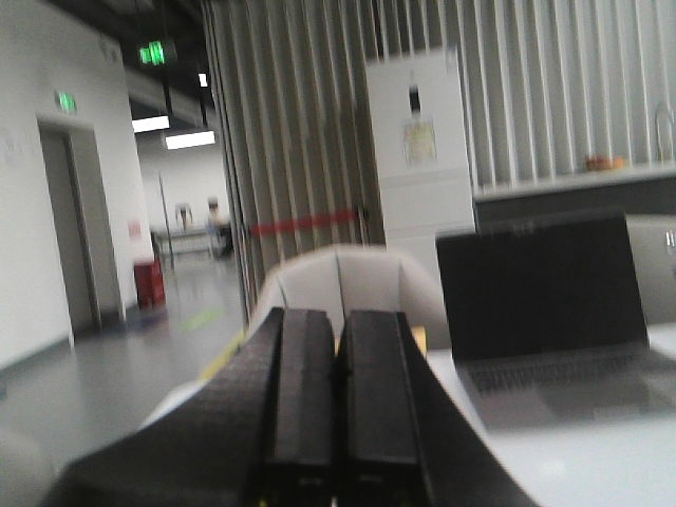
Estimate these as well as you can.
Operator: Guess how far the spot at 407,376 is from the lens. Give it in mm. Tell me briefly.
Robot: 89 millimeters, roughly.
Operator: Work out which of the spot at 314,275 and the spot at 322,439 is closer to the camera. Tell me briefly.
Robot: Should be the spot at 322,439.
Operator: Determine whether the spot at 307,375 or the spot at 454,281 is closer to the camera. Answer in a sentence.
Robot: The spot at 307,375 is closest.
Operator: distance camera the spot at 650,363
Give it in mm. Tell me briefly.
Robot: 725 millimeters or so.
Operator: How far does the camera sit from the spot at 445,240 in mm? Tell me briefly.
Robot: About 835 millimeters from the camera.
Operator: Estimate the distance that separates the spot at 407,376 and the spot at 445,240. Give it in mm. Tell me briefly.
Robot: Looks like 762 millimeters.
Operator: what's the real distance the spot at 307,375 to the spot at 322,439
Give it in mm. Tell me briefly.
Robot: Somewhere around 16 millimeters.
